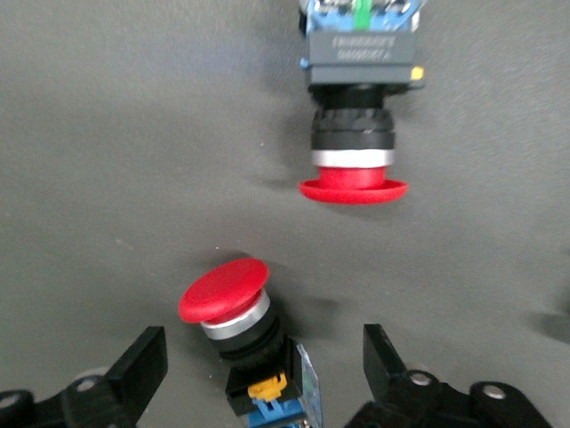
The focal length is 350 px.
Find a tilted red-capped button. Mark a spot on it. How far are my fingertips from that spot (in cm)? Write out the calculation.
Where the fingertips would meet: pixel (266, 348), depth ≈ 16.4 cm
Tilted red-capped button: pixel (224, 289), depth ≈ 13.2 cm
Ahead = object depth − fingertip depth = 13.2 − 16.4 = -3.2 cm
Right of the fingertips ≈ -1.4 cm
Down from the fingertips ≈ -3.5 cm
Total distance = √(ahead² + right² + down²) = √((-3.2)² + (-1.4)² + (-3.5)²) = 4.9 cm
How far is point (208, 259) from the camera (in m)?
0.157
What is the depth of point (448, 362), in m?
0.170
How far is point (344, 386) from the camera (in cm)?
17.5
